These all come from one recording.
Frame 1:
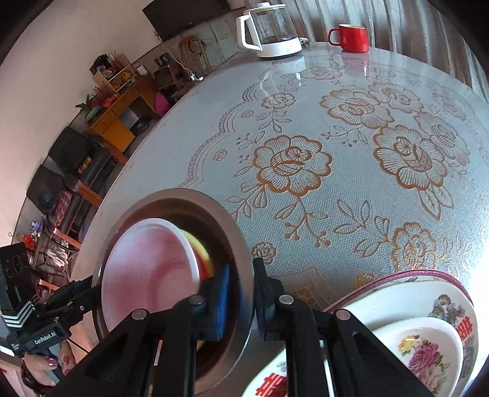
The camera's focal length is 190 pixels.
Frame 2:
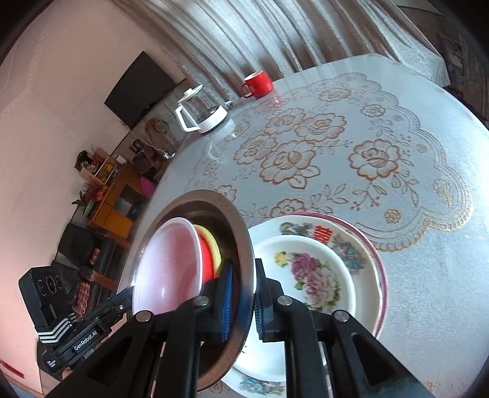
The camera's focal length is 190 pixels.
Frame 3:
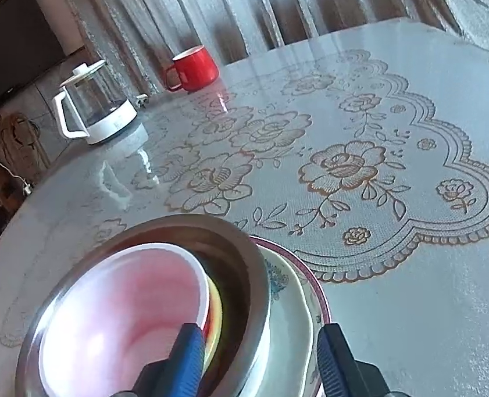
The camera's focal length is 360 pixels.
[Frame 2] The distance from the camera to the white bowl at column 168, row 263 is 170 mm.
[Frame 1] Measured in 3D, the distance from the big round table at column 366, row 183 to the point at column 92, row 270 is 405 mm.
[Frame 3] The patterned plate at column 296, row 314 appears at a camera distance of 184 mm.
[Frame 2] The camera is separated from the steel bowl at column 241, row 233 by 114 mm.
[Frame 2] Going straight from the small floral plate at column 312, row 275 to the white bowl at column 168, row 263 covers 146 mm.
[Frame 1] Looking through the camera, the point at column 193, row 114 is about 335 mm away.
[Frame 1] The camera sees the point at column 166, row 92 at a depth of 2020 mm.
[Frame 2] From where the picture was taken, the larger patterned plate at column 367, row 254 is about 136 mm away.
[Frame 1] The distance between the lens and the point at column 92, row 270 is 234 mm.
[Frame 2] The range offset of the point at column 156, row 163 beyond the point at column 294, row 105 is 1960 mm.
